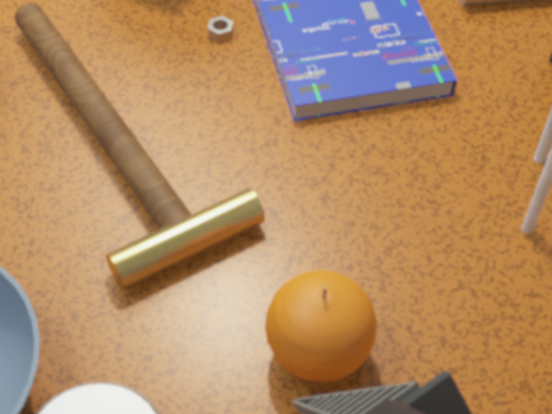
Question: How far off is the point at (542, 179) from whoever took this picture? Answer in a sentence.
Answer: The point at (542, 179) appears at a camera distance of 630 millimeters.

Question: Is the point at (104, 171) less than 400 millimeters out from the lens? Answer yes or no.
Answer: No

Question: Quick one: the point at (309, 375) or the point at (320, 13), which is farther out from the camera? Answer in a sentence.
Answer: From the camera's viewpoint, the farther of the point at (320, 13) and the point at (309, 375) is the point at (320, 13).

Question: how far away is the point at (46, 406) from the point at (10, 297)
Answer in a sentence.
Answer: A string stretched from the point at (10, 297) to the point at (46, 406) would measure 81 millimeters.

Question: From the camera's point of view, which is nearer: the point at (282, 88) or the point at (10, 297)? Answer in a sentence.
Answer: Depth-wise, of the point at (282, 88) and the point at (10, 297), the nearer is the point at (10, 297).

